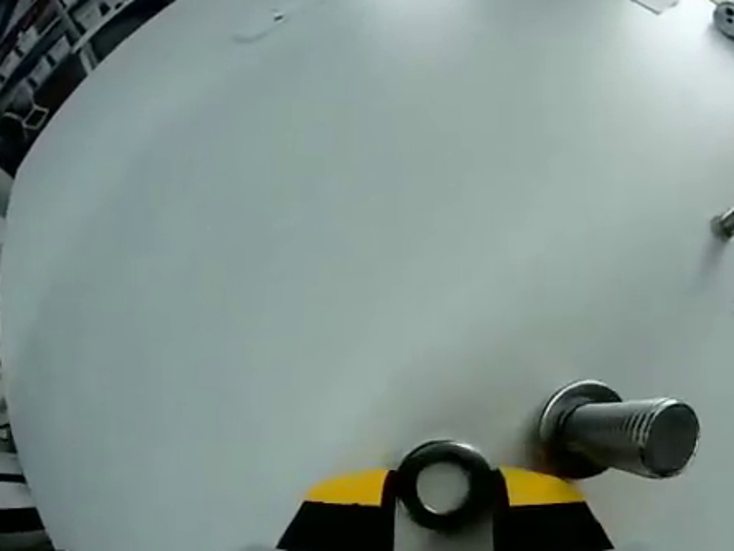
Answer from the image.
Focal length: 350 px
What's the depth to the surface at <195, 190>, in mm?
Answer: 197
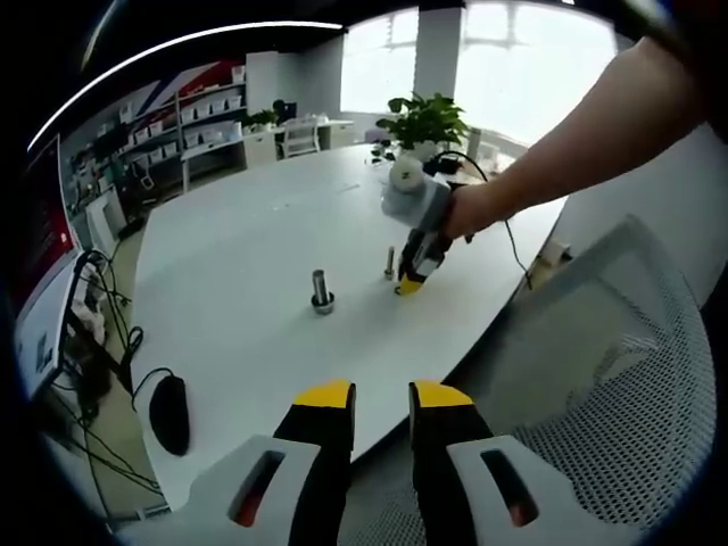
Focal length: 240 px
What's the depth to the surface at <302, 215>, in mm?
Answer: 596
